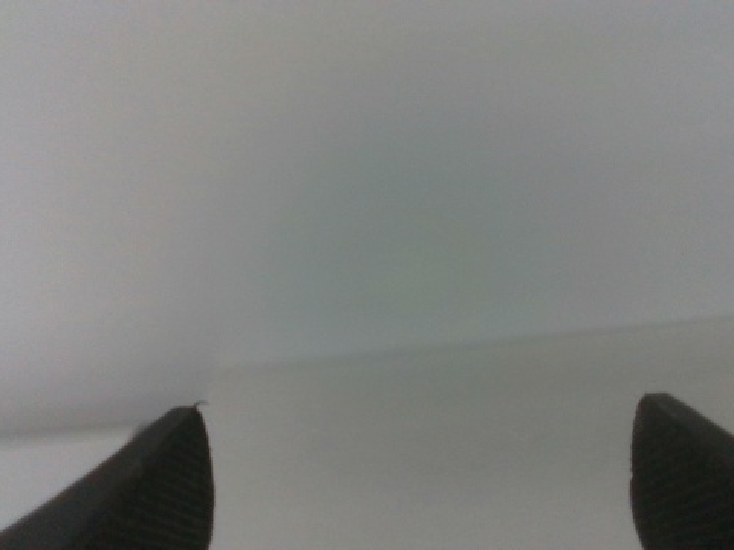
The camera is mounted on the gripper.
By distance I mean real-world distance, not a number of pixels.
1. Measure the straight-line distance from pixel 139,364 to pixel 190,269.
4.7 in
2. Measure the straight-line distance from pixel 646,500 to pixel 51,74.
20.7 in
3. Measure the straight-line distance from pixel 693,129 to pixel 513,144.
5.6 in
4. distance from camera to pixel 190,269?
23.6 in
